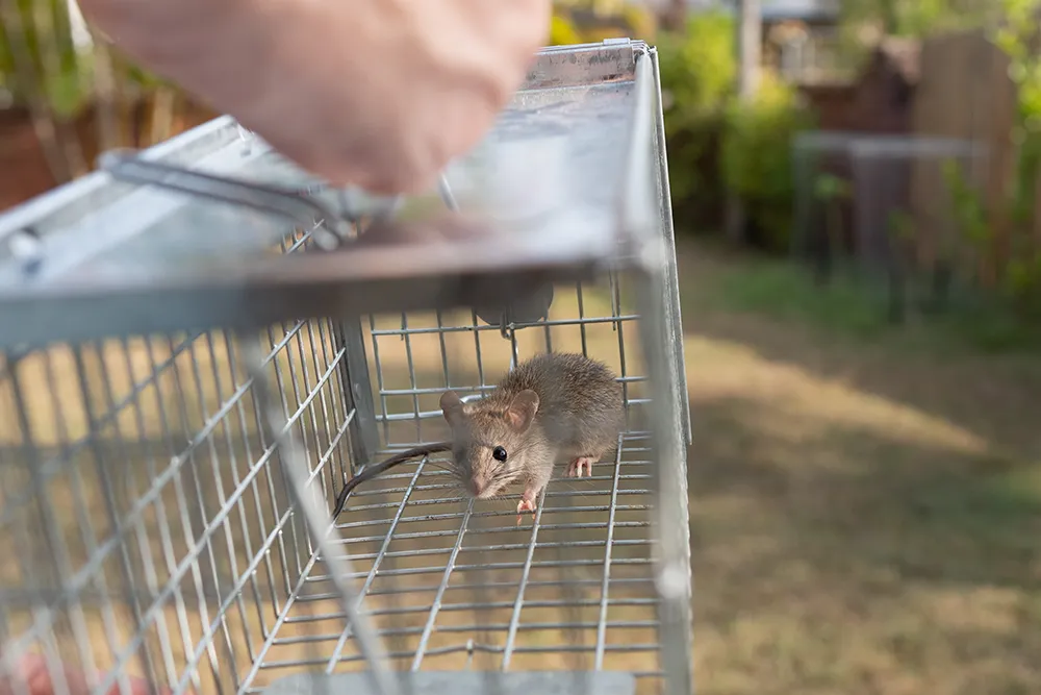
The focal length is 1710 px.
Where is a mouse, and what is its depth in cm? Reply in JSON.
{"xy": [524, 429], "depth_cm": 76.0}
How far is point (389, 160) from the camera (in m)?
0.50
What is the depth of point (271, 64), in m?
0.49
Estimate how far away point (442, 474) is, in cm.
77.1
